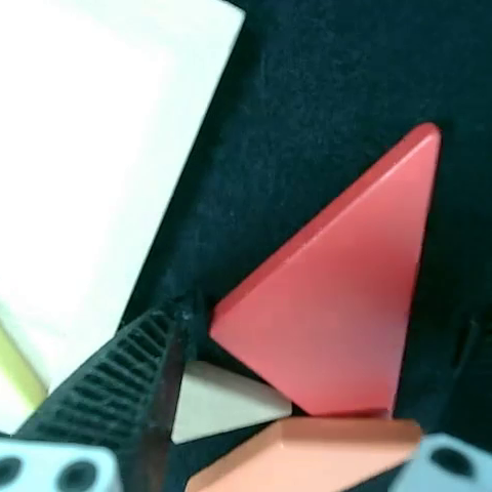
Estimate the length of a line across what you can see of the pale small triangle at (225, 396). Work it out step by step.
Physical size ≈ 1.8 cm
Opposite edges: (218, 367), (233, 429)
Apparent size = √((233 − 218)² + (429 − 367)²) = 64 px
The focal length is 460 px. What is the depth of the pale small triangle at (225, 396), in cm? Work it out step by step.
Depth = focal length × physical size ÷ apparent size = 460 × 1.8 ÷ 64 = 12.9 cm
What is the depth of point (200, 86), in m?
0.093
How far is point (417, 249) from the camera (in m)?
0.106
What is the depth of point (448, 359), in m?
0.127
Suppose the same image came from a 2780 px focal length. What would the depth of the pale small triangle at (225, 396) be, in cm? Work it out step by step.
Depth = focal length × physical size ÷ apparent size = 2780 × 1.8 ÷ 64 = 78.2 cm
